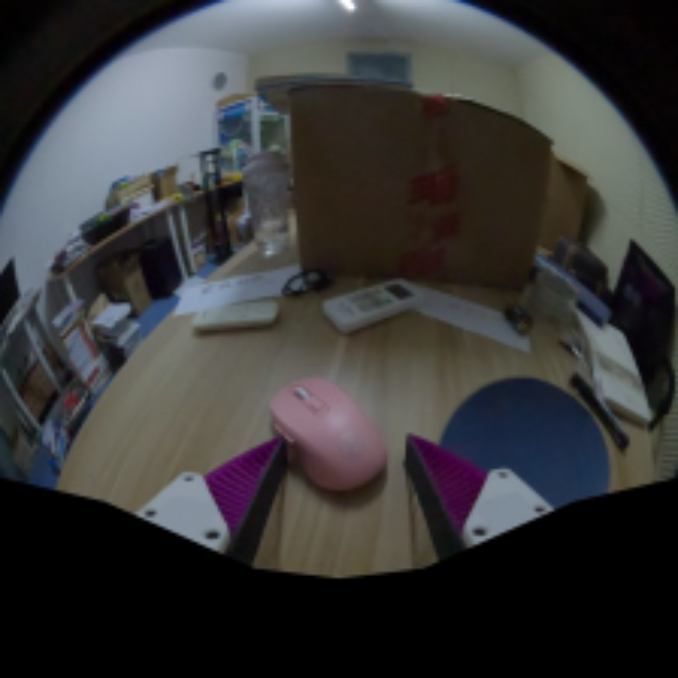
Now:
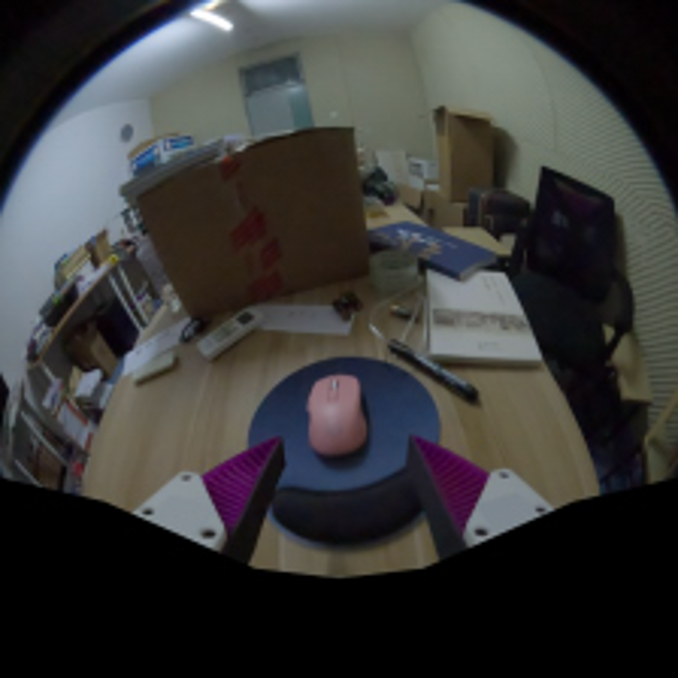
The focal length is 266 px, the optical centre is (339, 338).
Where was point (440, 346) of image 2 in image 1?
[608, 391]
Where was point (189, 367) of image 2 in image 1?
[301, 332]
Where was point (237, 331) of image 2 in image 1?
[390, 305]
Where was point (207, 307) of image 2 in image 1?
[333, 261]
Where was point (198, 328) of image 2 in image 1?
[316, 284]
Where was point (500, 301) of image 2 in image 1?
[627, 359]
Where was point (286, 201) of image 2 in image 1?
[486, 175]
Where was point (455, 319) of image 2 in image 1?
[610, 366]
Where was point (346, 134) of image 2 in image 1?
[549, 144]
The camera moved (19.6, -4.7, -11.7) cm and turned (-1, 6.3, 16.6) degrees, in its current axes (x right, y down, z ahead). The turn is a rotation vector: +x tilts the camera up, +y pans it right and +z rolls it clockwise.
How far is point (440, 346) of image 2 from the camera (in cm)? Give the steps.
In image 1: (608, 391)
Lens distortion: too large to triangulate
Depth ≈ 34.6 cm
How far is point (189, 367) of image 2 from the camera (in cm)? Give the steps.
In image 1: (301, 332)
Lens distortion: too large to triangulate
Depth ≈ 42.3 cm
